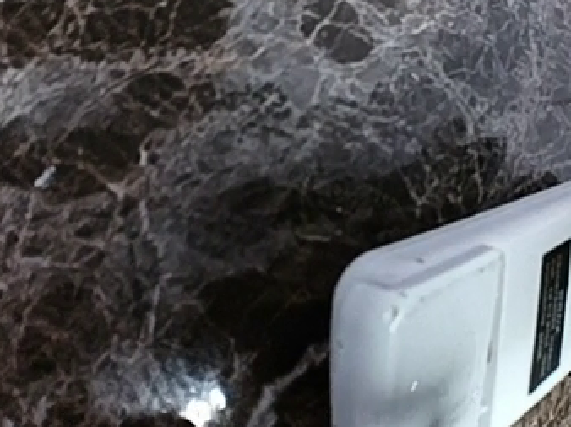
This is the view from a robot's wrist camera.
the spot at pixel x=536, y=211 or the spot at pixel x=161, y=368 in front = spot at pixel x=161, y=368
